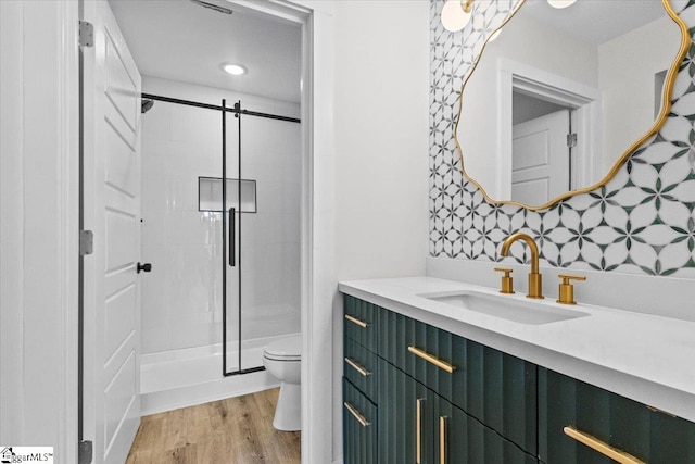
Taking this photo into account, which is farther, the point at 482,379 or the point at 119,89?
the point at 119,89

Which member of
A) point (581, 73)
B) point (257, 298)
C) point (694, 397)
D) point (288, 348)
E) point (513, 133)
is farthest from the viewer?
point (257, 298)

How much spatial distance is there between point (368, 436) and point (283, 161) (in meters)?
2.42

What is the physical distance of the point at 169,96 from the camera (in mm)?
2748

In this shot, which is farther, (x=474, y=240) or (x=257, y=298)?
(x=257, y=298)

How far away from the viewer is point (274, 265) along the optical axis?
3.14 m

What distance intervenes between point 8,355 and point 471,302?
5.11 feet

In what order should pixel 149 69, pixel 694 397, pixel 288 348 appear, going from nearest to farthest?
pixel 694 397 < pixel 288 348 < pixel 149 69

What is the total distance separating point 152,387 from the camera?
2.24 metres

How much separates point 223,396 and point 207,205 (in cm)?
148

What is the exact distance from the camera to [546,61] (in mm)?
1273

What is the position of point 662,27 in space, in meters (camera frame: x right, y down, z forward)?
(0.87, -0.56, 0.96)

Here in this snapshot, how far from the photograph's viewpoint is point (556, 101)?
4.03 ft

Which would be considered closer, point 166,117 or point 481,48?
point 481,48

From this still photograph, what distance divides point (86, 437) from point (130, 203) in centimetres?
104

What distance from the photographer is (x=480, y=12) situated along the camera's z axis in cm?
153

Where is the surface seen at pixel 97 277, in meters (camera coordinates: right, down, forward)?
(-0.90, 0.16, 1.25)

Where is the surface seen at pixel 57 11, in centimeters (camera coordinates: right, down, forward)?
(-91, -69, 108)

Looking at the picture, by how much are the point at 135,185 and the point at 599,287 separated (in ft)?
6.93

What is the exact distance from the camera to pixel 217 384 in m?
2.33

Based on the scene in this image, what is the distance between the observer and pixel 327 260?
4.99 ft

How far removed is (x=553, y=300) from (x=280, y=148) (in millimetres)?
2550

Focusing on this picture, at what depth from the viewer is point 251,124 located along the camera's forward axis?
9.80 ft
